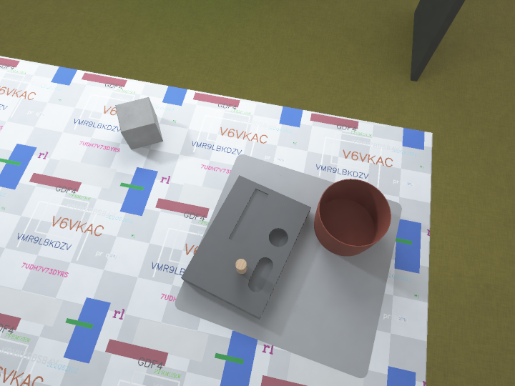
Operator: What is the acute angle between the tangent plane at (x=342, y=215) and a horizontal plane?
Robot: 0 deg.
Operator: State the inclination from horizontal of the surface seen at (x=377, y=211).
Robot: 87 deg.
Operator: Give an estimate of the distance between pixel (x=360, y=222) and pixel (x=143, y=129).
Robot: 38.9 cm.
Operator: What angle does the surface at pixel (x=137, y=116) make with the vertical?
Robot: 90 deg.
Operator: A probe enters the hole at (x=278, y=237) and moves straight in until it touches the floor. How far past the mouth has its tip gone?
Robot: 1.2 cm.
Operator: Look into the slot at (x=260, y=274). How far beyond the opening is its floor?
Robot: 0.7 cm.
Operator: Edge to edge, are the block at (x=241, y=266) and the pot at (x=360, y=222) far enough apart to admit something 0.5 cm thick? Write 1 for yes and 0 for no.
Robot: 1
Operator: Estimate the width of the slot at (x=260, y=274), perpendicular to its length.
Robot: 2.3 cm.
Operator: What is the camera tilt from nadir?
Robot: 24 deg.
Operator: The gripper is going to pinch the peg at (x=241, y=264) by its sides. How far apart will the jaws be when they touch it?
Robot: 1.6 cm.
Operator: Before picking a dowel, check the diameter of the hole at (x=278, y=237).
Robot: 3.0 cm.
